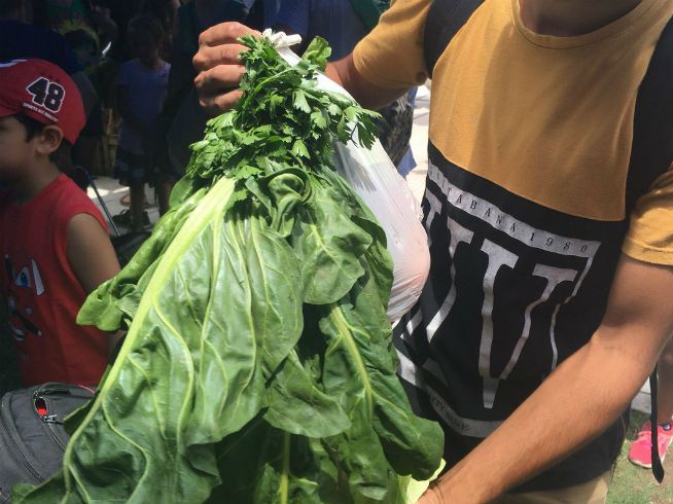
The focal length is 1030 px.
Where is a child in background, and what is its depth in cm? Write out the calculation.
Position in the image: (139, 113)
Edge pixels: (131, 228), (147, 14)
Size in pixels = sqrt((147 - 131)^2 + (228 - 14)^2) = 215 px
Real size: about 88.7 cm
Depth = focal length * real size / size in pixels = 1030 * 88.7 / 215 = 424.9 cm
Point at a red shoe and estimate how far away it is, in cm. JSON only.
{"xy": [645, 446], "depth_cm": 297.2}
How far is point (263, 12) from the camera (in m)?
2.744
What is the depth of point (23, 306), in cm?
225.9
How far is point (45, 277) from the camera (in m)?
2.206
